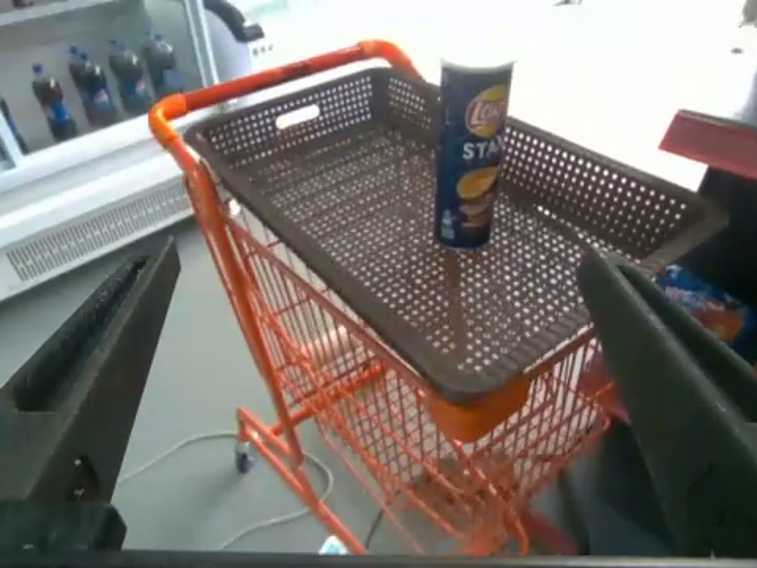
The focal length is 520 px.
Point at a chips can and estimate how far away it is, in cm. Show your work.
Location: (473, 153)
Edge pixels: (437, 154), (503, 157)
Size in pixels = √((503 − 437)² + (157 − 154)²) = 66 px
Physical size ≈ 5.0 cm
Depth = focal length × physical size ÷ size in pixels = 520 × 5.0 ÷ 66 = 39.4 cm
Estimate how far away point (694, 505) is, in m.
0.08
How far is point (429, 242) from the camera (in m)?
0.48
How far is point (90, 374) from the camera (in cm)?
8.3
